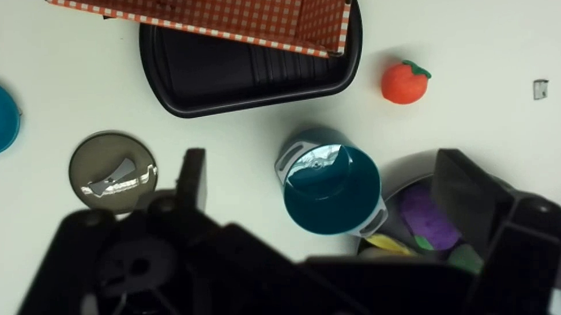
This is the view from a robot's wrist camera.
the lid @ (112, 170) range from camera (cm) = 54.8
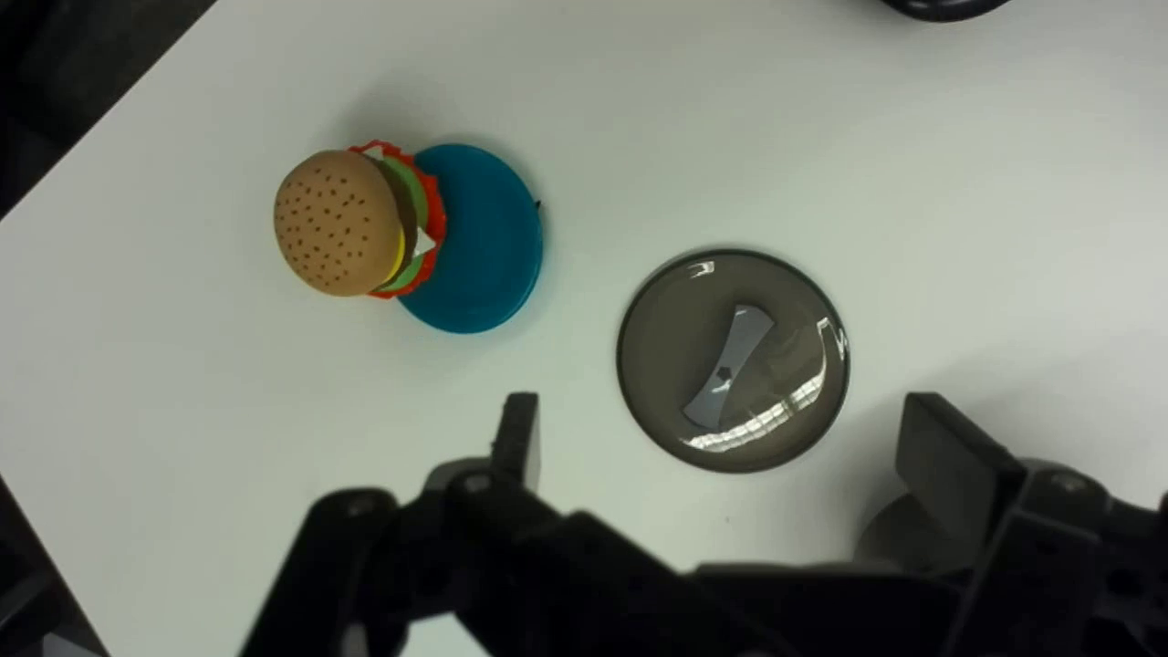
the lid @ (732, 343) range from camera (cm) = 33.3
